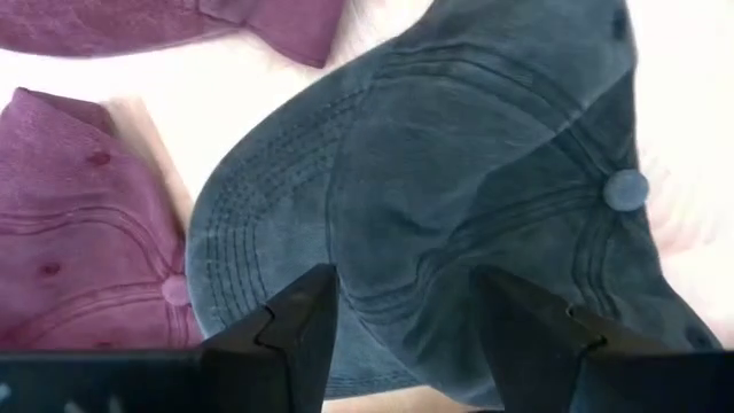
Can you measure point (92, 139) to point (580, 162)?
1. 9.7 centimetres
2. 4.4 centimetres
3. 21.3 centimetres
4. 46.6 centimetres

3

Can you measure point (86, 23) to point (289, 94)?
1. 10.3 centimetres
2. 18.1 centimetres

1

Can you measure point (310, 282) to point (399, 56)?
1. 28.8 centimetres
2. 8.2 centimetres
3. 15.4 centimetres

2

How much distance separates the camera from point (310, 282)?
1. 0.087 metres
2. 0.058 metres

1

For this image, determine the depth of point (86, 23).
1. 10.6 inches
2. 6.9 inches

2

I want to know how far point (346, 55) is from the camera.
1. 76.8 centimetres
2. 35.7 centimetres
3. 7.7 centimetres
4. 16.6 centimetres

4

